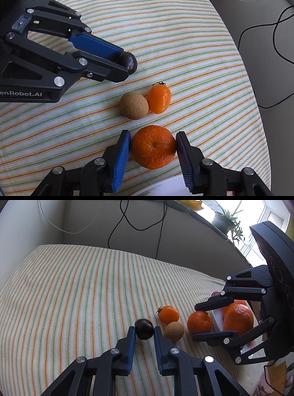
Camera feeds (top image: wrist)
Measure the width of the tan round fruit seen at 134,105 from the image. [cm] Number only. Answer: 3
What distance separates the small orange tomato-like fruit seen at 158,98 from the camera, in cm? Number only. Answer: 14
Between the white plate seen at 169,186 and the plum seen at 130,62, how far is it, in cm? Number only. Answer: 13
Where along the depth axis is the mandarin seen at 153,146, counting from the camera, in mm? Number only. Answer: 113
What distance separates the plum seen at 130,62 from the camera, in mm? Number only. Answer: 135
